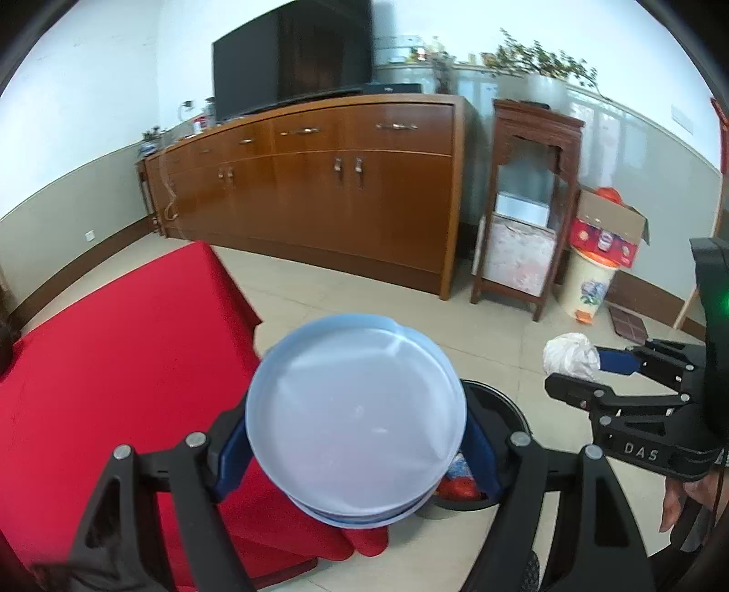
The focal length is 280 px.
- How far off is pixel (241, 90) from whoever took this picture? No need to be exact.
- Around 118cm
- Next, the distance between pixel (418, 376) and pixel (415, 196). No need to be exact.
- Around 93cm
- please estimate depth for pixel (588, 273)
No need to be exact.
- Around 81cm
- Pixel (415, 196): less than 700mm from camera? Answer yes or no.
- No
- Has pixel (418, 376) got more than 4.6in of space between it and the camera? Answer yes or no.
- No
